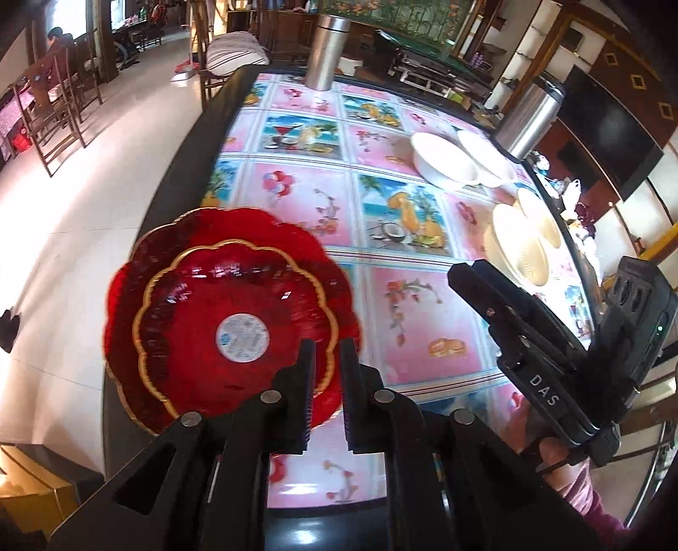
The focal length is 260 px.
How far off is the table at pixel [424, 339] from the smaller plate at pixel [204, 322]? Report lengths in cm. 21.5 centimeters
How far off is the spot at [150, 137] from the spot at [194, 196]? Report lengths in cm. 178.4 centimeters
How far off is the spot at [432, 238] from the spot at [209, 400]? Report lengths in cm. 31.4 centimeters
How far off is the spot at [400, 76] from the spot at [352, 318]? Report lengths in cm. 234.0 centimeters
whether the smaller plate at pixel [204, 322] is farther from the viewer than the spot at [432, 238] no
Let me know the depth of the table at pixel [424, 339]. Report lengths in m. 0.255 meters
